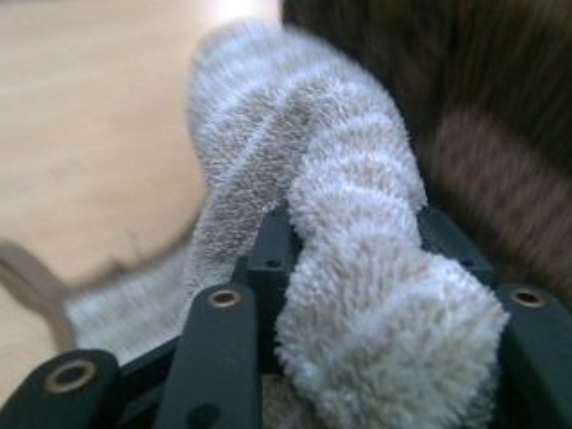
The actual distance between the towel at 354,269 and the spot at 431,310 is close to 0.6 inches.
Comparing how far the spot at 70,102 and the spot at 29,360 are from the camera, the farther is the spot at 70,102.
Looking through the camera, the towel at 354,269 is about 2.8 inches away.
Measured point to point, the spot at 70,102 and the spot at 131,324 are 6.3 inches apart.
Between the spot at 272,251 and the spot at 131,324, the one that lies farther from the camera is the spot at 131,324.
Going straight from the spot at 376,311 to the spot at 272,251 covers 1.1 inches.
